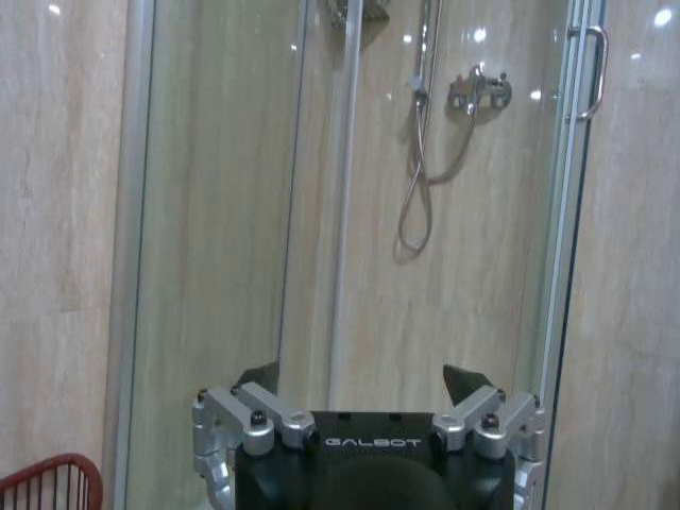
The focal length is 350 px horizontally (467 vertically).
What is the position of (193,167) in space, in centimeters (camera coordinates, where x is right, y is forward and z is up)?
(-35.6, 82.5, 16.3)

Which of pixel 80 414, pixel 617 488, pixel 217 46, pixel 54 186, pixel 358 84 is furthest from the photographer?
pixel 358 84

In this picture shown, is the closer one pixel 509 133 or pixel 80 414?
pixel 80 414

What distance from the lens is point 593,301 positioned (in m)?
1.075

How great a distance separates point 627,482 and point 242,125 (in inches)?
54.10

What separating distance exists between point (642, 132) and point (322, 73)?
1073 millimetres

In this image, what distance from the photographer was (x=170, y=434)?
30.47 inches

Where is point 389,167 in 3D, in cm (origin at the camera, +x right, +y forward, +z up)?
(17.6, 133.1, 26.3)

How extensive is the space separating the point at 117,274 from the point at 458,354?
3.373ft

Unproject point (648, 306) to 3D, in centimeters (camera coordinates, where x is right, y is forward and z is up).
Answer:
(90.8, 102.6, -10.6)

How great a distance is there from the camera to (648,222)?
103.4 centimetres

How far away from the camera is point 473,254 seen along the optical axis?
120.8 cm

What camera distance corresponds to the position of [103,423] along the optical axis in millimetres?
706

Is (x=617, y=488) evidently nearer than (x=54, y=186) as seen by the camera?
No

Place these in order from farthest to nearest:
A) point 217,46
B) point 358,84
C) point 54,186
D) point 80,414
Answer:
point 358,84 → point 217,46 → point 80,414 → point 54,186

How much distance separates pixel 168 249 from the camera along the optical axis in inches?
29.80

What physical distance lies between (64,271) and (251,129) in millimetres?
539

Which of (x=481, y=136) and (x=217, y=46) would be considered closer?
(x=217, y=46)

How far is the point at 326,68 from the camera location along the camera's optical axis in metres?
1.388

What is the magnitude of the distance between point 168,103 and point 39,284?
35.2cm

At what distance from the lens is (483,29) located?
123.0 centimetres

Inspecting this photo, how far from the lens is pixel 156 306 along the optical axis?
0.739 meters

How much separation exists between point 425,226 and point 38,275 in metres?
1.072
